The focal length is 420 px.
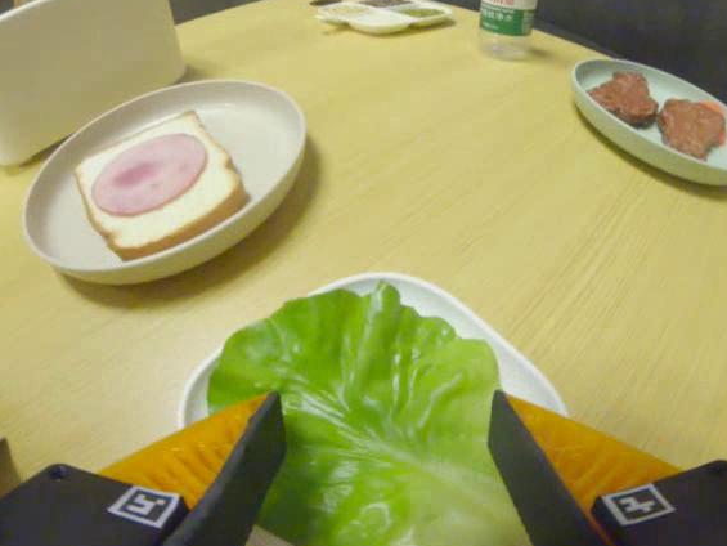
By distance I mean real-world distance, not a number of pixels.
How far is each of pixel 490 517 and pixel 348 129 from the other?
0.31 meters

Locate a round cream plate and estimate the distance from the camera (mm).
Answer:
(255, 116), 302 mm

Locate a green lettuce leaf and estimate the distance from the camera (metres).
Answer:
(371, 419), 0.157 metres

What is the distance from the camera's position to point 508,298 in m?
0.21

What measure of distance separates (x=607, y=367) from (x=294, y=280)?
0.17 meters

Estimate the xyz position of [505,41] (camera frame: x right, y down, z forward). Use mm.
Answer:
(149, -286, 374)

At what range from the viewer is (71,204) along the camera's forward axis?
251 mm

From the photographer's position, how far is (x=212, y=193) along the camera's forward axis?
0.23 meters

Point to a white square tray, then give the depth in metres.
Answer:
[445, 307], 0.200 metres

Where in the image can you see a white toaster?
(66, 58)

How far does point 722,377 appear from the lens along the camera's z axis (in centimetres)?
16.5

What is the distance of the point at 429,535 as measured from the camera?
12.3 centimetres

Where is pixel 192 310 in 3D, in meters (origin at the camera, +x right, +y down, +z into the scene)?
(-0.092, 0.025, 0.215)

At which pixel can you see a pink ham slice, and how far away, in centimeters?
(149, 173), 24.5 centimeters

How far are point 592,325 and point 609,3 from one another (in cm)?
59.1

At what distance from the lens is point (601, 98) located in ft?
1.01

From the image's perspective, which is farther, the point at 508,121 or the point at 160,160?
the point at 508,121

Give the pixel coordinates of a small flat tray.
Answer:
(380,13)

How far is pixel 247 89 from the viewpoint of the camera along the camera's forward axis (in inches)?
11.70

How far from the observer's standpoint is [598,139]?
297 millimetres

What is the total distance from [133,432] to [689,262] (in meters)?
0.34

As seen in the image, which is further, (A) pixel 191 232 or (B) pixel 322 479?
(A) pixel 191 232

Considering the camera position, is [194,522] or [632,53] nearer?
[194,522]
